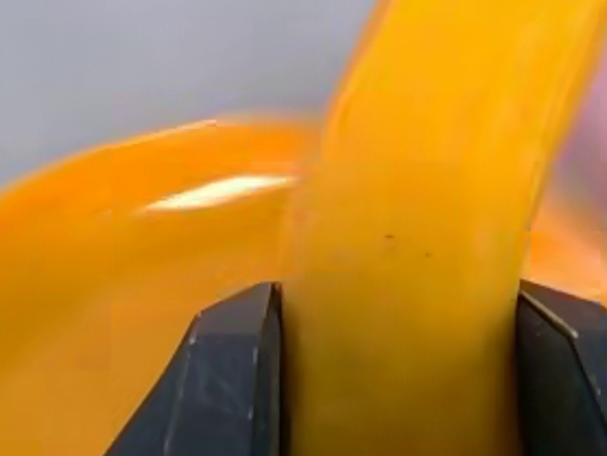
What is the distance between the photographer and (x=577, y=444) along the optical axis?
0.224 ft

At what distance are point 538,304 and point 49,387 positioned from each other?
0.454 ft

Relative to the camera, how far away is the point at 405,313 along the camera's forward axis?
79 mm

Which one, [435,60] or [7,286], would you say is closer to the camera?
[435,60]

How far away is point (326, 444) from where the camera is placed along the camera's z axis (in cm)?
7.9

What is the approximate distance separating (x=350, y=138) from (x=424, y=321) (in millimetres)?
21

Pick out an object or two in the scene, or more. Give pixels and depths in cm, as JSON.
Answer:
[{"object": "banana", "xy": [442, 291], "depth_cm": 7.9}]

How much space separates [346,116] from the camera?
0.09 m

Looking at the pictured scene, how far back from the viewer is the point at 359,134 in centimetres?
8.7

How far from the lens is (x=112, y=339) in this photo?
20.0 cm

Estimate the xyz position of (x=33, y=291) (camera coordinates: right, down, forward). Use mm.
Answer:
(-63, 15, 201)

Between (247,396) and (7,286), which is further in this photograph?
(7,286)

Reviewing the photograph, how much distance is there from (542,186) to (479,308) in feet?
0.05

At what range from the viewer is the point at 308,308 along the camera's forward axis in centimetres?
8.3

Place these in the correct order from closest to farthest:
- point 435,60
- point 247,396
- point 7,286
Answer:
point 247,396, point 435,60, point 7,286

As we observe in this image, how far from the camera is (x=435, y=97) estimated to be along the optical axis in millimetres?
86

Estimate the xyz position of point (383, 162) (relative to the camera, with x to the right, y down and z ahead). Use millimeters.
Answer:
(8, -6, 84)
